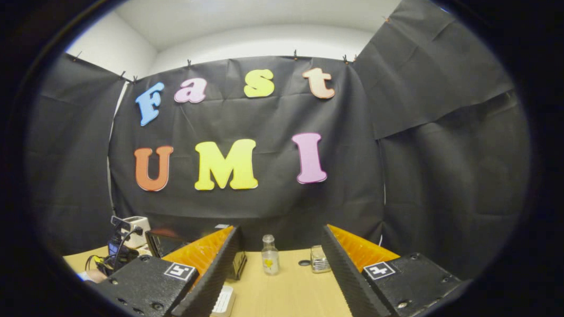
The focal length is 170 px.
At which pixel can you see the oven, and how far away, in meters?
[162, 242], 0.478 meters

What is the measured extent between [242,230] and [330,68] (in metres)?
1.333

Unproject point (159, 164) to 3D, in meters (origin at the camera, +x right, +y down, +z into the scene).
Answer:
(-0.735, 0.038, 0.831)

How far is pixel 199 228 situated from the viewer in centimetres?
78.3

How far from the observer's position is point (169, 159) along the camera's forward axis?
0.848 metres

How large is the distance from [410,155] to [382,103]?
389 mm

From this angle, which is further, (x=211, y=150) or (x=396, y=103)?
(x=211, y=150)

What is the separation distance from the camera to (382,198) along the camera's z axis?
0.846 meters

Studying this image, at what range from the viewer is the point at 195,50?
1.354 meters

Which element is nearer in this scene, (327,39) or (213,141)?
(213,141)

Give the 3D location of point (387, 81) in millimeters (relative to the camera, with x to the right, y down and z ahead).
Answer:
(595, -496, 728)

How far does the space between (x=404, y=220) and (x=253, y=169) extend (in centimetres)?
86.0

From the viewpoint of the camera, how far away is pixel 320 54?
1.153 metres

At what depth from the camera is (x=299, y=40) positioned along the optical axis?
136.6 centimetres

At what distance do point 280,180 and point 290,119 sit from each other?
15.40 inches

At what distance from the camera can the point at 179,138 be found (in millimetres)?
881

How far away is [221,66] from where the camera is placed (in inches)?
39.18

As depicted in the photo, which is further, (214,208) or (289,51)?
(289,51)
